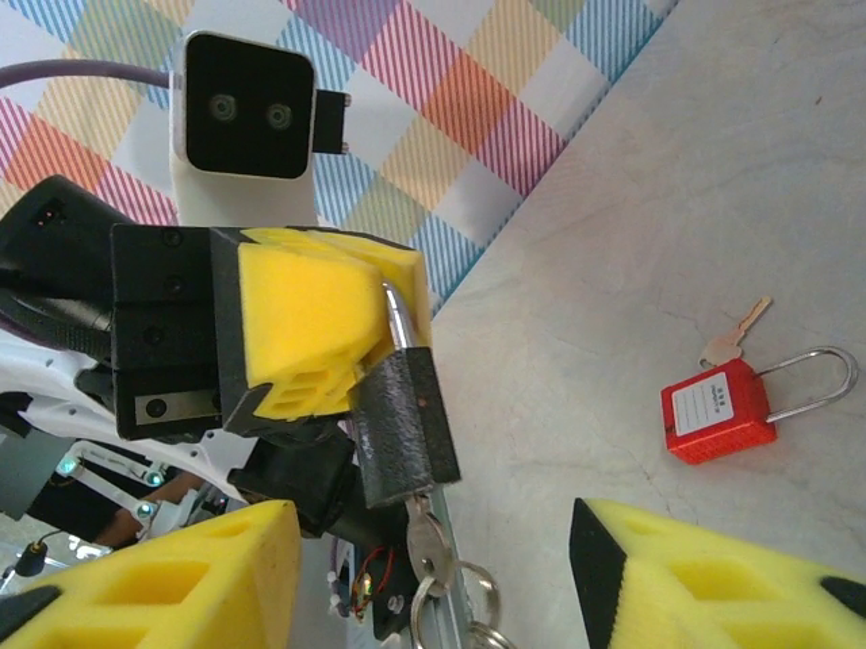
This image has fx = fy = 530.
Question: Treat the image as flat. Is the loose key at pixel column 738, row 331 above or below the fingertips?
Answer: In the image, the loose key at pixel column 738, row 331 is above the fingertips.

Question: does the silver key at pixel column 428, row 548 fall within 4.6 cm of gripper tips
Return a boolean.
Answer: True

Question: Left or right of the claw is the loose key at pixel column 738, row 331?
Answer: I'm going with right.

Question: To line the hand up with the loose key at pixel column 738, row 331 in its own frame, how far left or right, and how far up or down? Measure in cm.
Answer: The alignment correction needed for the loose key at pixel column 738, row 331 in gripper coordinates is 17.0 cm to the right and 5.9 cm down.

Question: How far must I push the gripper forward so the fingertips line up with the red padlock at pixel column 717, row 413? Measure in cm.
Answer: Roughly 14.2 cm.

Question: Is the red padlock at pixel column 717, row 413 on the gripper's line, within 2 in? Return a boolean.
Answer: False

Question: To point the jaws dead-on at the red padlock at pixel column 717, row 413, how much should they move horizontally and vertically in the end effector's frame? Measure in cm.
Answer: It's 13.8 cm to the right and 7.7 cm down.

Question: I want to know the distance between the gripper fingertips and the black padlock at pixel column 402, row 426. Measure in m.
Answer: 0.021 m away.

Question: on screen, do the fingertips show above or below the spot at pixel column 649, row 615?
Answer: In the image, the fingertips are above the spot at pixel column 649, row 615.

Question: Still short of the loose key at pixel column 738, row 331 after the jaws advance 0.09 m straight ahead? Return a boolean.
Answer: True

